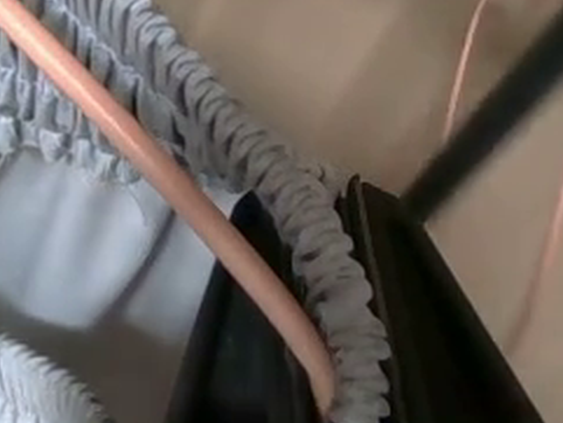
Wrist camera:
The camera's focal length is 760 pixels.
**Question:** I'm trying to tell which is farther from the camera, the spot at (452, 43) or the spot at (381, 155).
**Answer:** the spot at (381, 155)

**Question:** How far from the camera would you say the spot at (260, 36) is? (in cm)
**Answer:** 65.0 cm

**Question:** I need to know: is the spot at (225, 47) over 100 cm from the camera?
**Answer:** no

**Question:** From the camera's viewpoint, is the spot at (391, 45) closer in than the spot at (346, 150)?
**Answer:** yes

**Question:** What's the depth to the spot at (459, 24)? (in cm)
**Answer:** 61.2 cm

**Question:** Taking depth into account, what's the distance between the spot at (459, 24) and the spot at (225, 47)? (in cm)
**Answer:** 19.6 cm

